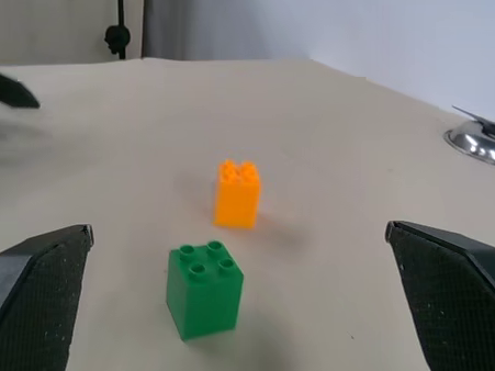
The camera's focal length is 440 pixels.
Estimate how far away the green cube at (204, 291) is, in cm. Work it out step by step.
True span ≈ 4.8 cm
Opposite edges: (199, 245), (210, 334)
Apparent span = √((210 - 199)² + (334 - 245)²) = 90 px
Distance from the camera = focal length · true span / apparent span = 440 · 4.8 / 90 = 23.5 cm
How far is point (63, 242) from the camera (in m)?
0.089
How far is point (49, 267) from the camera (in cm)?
7.9
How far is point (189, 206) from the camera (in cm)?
34.9
